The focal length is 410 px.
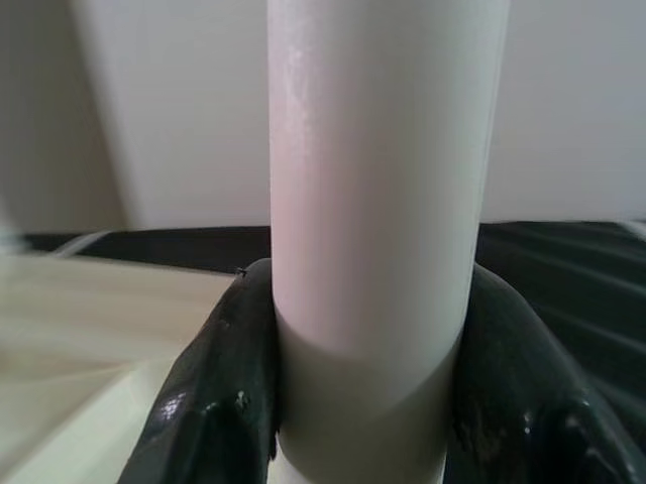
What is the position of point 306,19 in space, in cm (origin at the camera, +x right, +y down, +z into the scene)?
(-0.2, -3.0, 5.6)

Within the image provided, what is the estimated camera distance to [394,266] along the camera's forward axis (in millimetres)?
59

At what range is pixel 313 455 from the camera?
0.236ft

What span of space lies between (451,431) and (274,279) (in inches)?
1.71

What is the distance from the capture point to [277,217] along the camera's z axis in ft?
0.216

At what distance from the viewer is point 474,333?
0.066 meters

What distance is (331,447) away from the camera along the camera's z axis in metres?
0.070

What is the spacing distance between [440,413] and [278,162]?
5.1cm

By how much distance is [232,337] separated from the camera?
0.204ft

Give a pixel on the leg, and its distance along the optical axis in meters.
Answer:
[374, 202], 0.057 meters

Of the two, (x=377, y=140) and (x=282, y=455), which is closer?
(x=377, y=140)

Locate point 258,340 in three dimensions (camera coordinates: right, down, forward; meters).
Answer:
(-0.010, 0.016, 0.063)

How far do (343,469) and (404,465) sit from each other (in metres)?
0.011

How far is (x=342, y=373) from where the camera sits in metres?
0.064

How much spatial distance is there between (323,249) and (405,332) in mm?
17

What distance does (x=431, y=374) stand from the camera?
0.214 feet

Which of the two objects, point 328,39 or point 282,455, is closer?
point 328,39
